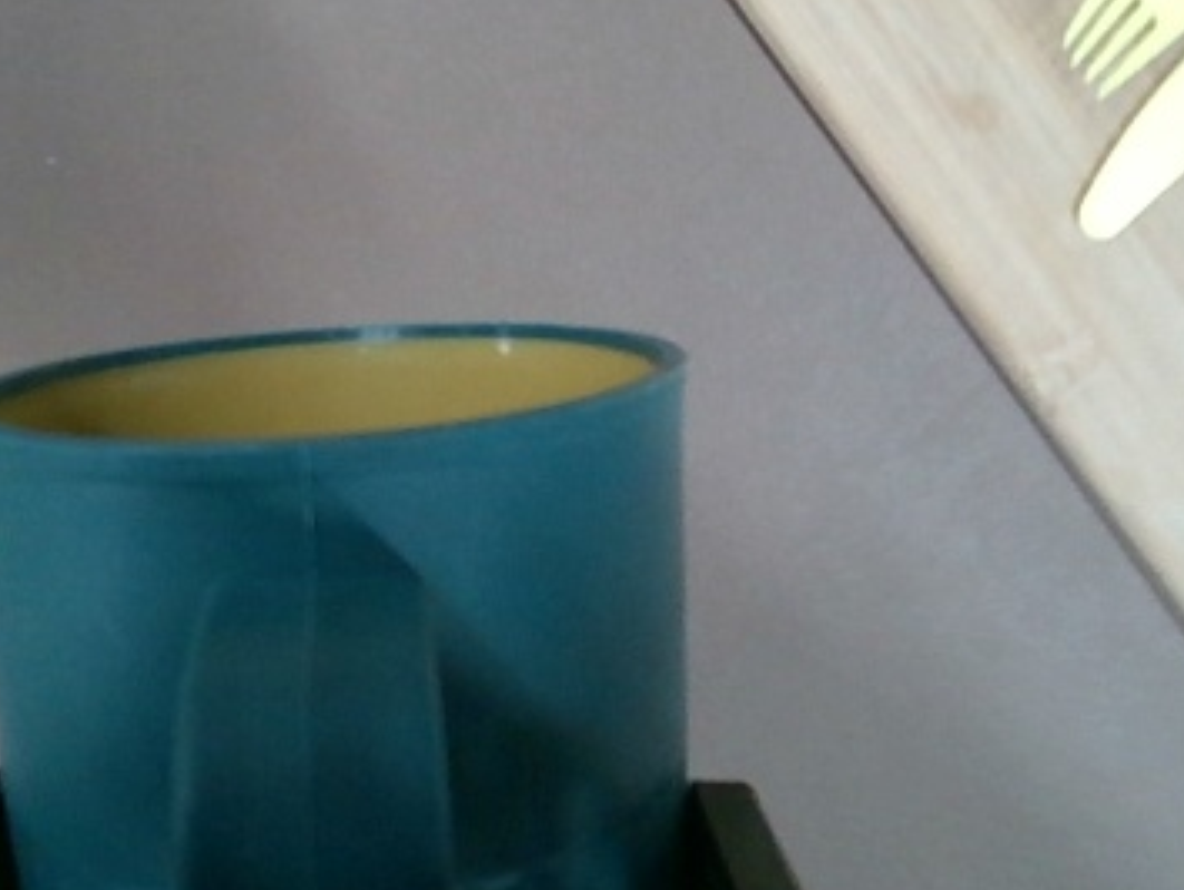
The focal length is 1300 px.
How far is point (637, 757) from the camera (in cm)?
13.1
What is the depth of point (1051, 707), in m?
0.362
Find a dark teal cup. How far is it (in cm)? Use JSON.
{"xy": [332, 597], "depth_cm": 11.0}
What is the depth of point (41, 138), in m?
0.331
